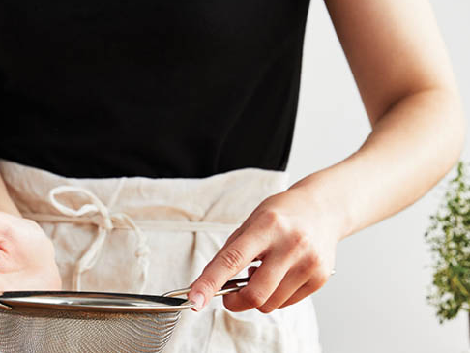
- the fine mesh sieve vs the apron tie string nearer camera: The fine mesh sieve.
- depth of the spot at (208,96): 4.6ft.
- the apron tie string at (103,228) ↔ the fine mesh sieve at (81,334) distance: 1.1ft.
- the spot at (52,106) depth (from camera): 4.7ft.
